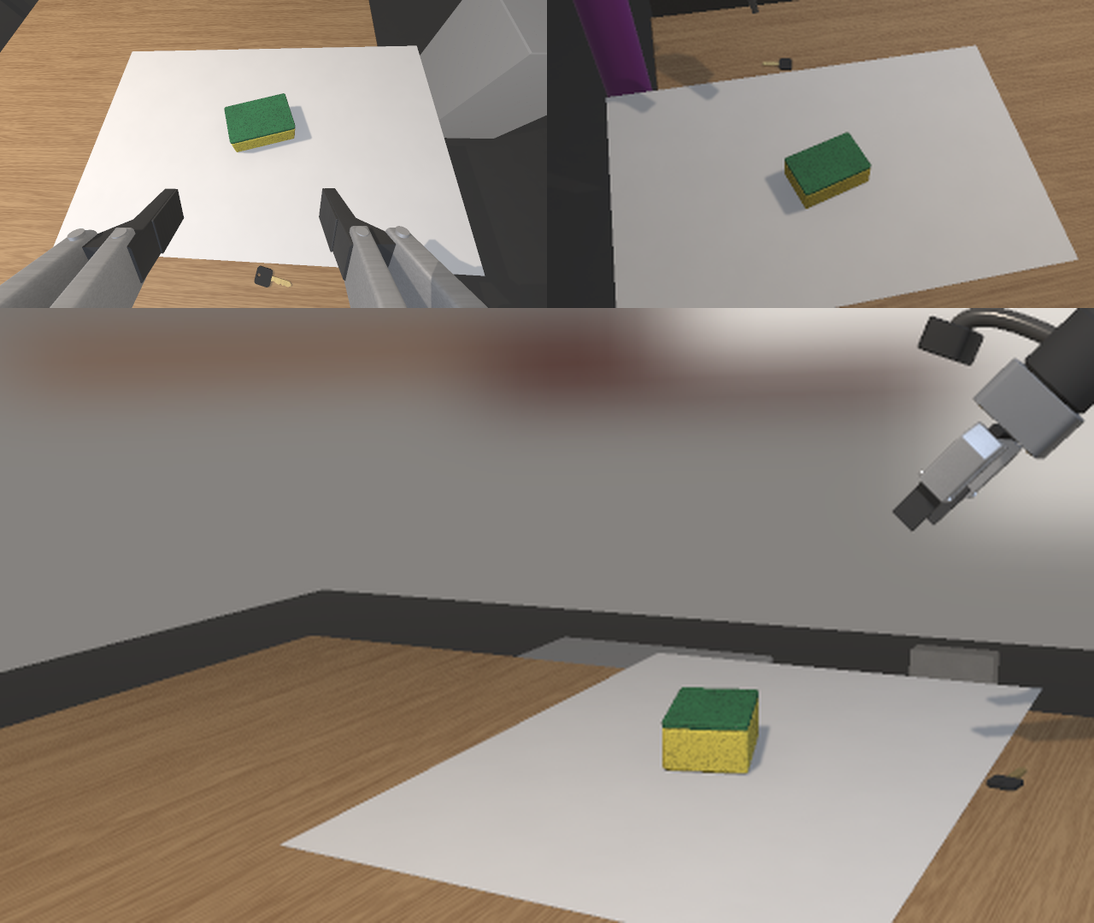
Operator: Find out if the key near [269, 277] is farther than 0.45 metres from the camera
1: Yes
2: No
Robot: 2
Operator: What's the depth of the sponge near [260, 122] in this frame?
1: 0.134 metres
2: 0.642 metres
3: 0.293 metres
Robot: 3
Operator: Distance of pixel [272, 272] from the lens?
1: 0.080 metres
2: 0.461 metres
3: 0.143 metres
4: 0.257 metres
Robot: 4
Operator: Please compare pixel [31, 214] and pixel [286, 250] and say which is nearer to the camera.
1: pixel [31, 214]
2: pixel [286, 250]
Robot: 2
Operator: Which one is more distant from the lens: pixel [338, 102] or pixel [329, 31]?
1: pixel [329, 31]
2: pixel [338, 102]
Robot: 1
